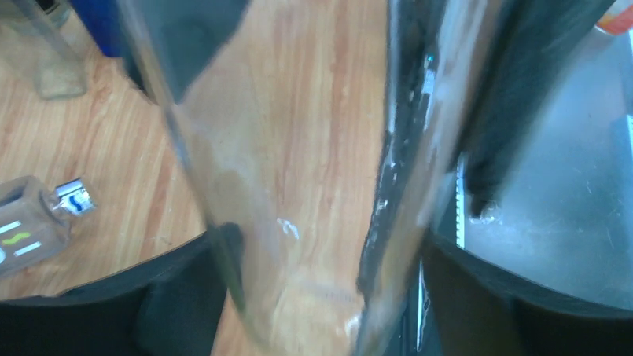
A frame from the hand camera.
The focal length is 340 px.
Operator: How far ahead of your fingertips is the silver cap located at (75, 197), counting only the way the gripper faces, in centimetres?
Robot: 10.6 cm.
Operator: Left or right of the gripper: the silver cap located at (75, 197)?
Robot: Left.
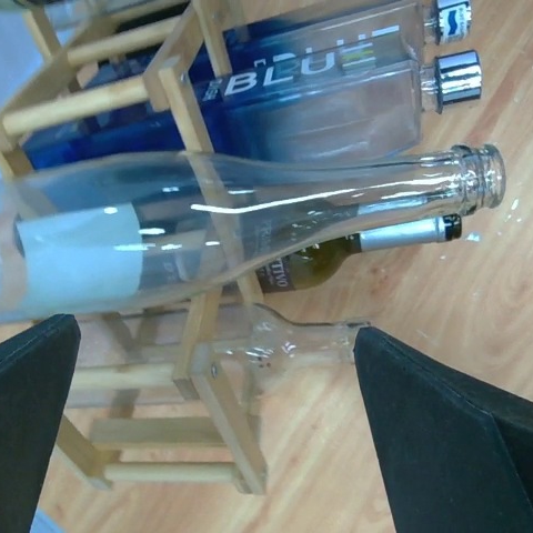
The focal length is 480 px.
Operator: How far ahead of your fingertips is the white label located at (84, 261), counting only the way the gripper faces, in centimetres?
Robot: 8.0 cm.
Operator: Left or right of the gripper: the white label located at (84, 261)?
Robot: Left.
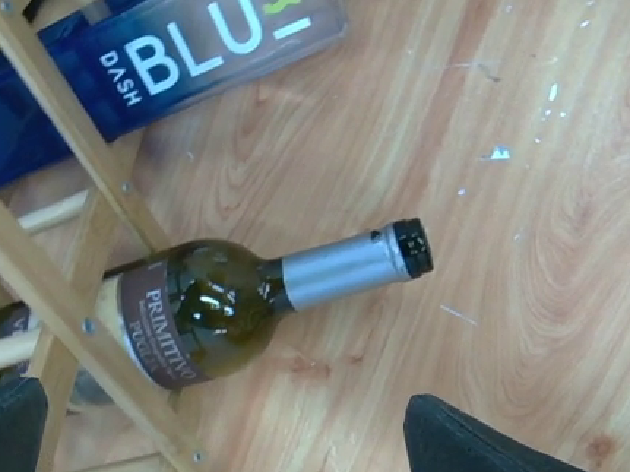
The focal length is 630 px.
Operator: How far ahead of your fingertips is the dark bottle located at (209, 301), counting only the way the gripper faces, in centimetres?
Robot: 12.3 cm.
